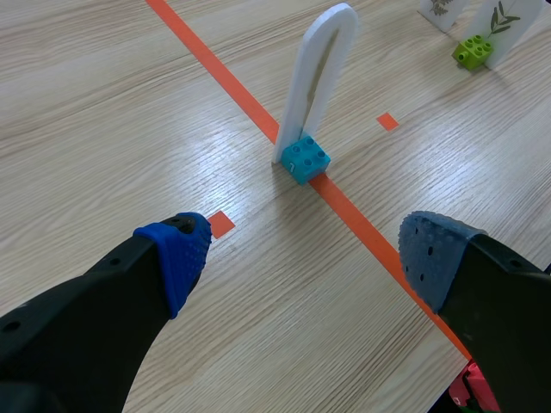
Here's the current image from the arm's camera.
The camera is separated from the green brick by sixteen inches.
